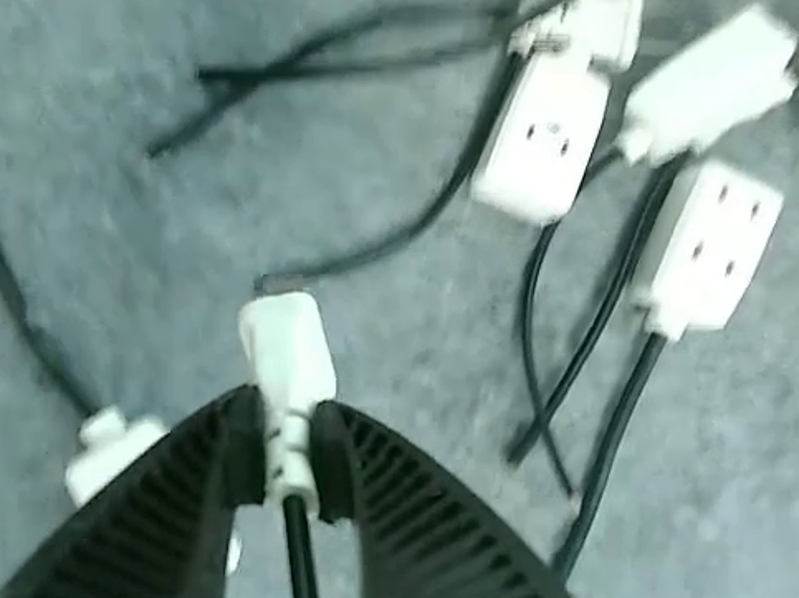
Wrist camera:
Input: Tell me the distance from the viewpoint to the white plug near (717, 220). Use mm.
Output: 235 mm.
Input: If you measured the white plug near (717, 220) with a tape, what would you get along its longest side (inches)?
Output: 2.3 in.
